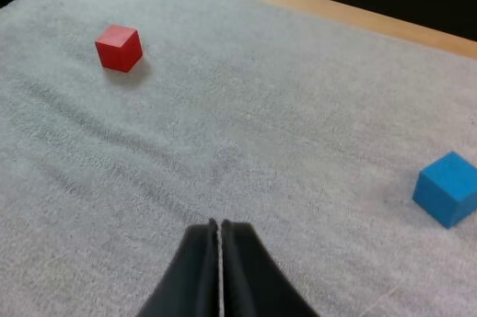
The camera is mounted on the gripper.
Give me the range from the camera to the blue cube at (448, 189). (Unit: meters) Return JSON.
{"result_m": 0.458}

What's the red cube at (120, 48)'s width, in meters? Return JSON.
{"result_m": 0.060}

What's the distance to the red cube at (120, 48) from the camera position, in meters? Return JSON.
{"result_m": 0.658}

